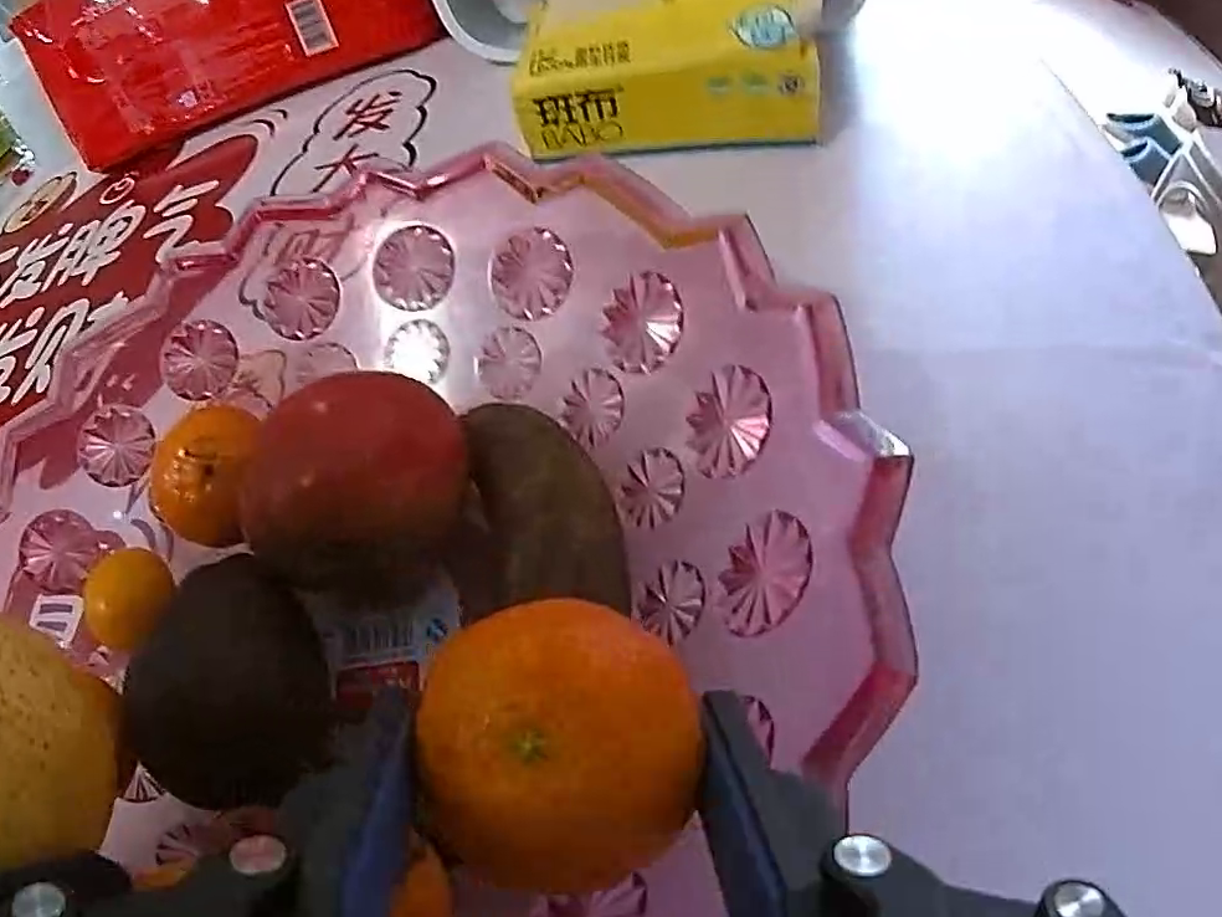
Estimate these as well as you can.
If y coordinates were measured upward from the bottom edge of the photo, which of the red apple at x=350, y=477 or the round orange at x=559, y=743 would have the smaller y?
[A] the round orange
[B] the red apple
A
If objects in the photo were listed from top to bottom, which of the round orange at x=559, y=743 or the red apple at x=350, y=477 would come earlier?
[A] the round orange
[B] the red apple
B
Filling the blank in 'the red apple at x=350, y=477 is to the ___ of the round orange at x=559, y=743', which word makes it true, right or left?
[A] right
[B] left
B
Applying a synthetic depth-of-field filter focused right near the lens, which would lose less detail, the red apple at x=350, y=477 or the round orange at x=559, y=743?
[A] the round orange
[B] the red apple
A
Of the red apple at x=350, y=477 and the round orange at x=559, y=743, is the round orange at x=559, y=743 the one that isn't nearer the camera?
[A] no
[B] yes
A
